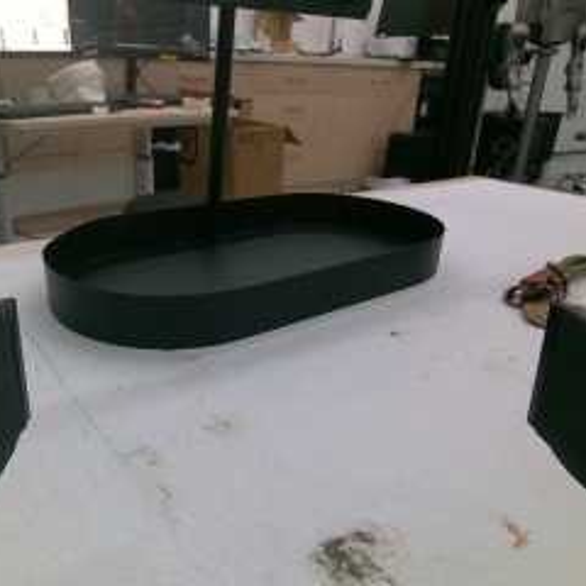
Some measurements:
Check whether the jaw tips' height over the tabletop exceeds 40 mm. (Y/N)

Y

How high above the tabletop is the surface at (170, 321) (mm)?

17

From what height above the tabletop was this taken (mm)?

134

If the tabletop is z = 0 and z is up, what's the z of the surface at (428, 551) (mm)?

0

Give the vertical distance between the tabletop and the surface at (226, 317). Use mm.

17

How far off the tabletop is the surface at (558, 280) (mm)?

17

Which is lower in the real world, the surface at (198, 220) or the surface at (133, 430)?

surface at (133, 430)

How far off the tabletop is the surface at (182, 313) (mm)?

22

